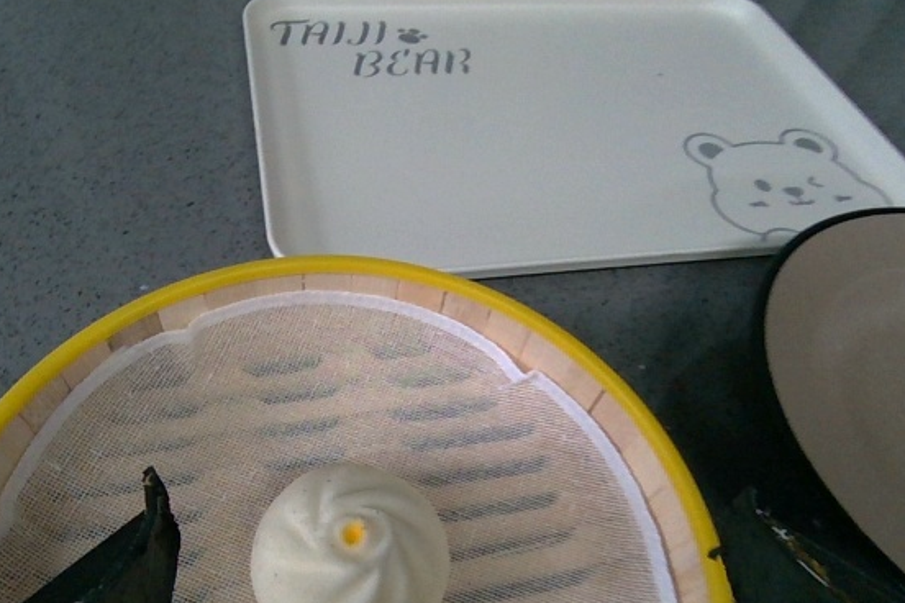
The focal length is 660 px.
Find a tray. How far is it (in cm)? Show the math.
Pixel: (468, 131)
Endpoints: (256, 132), (879, 132)
Size in pixels = 879 - 256 = 623 px
True size ≈ 38.1 cm
Distance from the camera = focal length * true size / size in pixels = 660 * 38.1 / 623 = 40.4 cm
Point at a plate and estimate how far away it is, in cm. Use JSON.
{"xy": [838, 295], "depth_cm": 28.4}
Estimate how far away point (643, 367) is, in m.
0.292
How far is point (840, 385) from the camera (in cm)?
26.9
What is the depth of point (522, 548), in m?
0.213
